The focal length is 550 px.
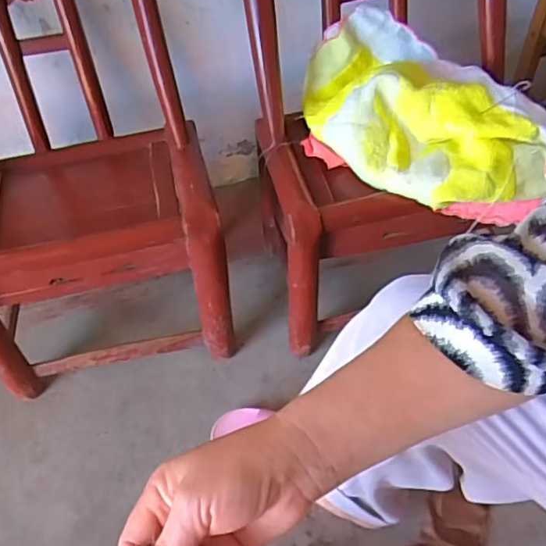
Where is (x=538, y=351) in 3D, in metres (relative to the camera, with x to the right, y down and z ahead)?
(0.148, 0.044, 0.320)

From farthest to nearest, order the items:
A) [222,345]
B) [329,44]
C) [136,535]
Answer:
[222,345]
[329,44]
[136,535]

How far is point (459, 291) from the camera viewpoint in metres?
0.343

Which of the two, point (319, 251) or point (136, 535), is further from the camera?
point (319, 251)

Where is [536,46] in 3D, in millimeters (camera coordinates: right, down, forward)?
(473, -410, 1038)

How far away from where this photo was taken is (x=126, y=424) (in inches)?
33.78

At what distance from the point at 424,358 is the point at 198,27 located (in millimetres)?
775

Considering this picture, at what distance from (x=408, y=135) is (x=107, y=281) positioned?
0.459m

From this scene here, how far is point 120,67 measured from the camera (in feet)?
3.073

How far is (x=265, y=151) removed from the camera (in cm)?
80.9

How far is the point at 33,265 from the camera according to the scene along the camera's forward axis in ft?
2.304

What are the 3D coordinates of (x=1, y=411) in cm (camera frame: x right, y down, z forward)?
(-44.5, 22.6, 87.2)

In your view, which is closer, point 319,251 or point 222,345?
point 319,251

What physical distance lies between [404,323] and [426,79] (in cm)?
49.8

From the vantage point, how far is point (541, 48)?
1.039 metres

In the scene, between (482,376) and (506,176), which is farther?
(506,176)

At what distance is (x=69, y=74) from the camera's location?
2.923 feet

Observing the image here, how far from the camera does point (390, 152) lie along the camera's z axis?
735mm

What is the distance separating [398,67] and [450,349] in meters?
0.545

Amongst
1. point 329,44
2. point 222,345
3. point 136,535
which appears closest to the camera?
point 136,535

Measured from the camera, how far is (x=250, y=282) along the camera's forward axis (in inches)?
41.50

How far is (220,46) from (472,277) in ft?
2.432

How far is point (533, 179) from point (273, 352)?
0.461 metres
